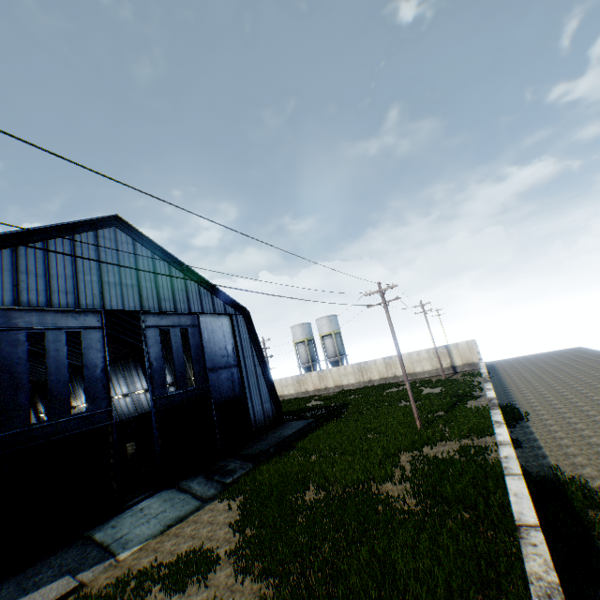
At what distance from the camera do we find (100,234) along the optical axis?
1852 centimetres

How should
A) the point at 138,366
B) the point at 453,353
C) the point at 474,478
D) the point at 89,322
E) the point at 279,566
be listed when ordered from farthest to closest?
1. the point at 453,353
2. the point at 138,366
3. the point at 89,322
4. the point at 474,478
5. the point at 279,566

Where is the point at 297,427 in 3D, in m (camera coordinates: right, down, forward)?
(-0.19, 10.64, 24.95)

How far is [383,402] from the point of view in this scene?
3017 cm

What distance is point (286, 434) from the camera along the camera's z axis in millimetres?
23547

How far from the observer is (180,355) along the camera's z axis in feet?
68.0

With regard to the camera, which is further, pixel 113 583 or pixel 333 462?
pixel 333 462

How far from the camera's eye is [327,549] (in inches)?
356

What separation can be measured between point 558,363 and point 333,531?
107 ft

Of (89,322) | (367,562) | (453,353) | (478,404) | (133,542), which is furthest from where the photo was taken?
(453,353)

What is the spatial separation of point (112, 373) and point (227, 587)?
124 ft

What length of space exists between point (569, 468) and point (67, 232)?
84.7ft

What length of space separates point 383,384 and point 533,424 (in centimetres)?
2596

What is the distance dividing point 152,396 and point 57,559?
7737mm

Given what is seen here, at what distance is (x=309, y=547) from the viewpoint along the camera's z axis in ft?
31.4

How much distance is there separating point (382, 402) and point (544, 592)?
2740cm

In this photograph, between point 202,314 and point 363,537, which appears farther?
point 202,314

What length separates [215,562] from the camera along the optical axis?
33.5 feet

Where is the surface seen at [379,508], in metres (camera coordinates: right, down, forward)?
(2.99, 7.88, 11.33)

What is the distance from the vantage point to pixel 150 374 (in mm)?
18484

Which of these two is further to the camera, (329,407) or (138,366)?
(138,366)

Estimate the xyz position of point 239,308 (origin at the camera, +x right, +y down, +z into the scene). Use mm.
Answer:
(-5615, 827, 27859)

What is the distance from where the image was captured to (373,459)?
15.0 meters
